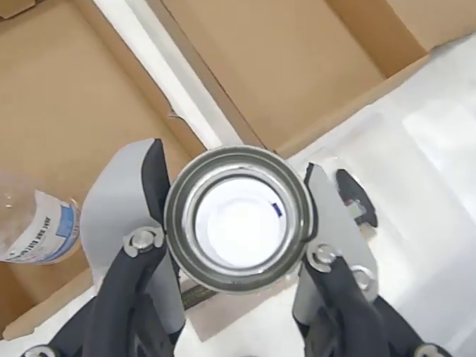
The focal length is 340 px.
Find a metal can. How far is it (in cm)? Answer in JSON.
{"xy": [238, 209], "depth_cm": 10.6}
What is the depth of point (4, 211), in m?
0.191
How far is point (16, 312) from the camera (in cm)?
28.2
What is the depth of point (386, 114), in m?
0.297
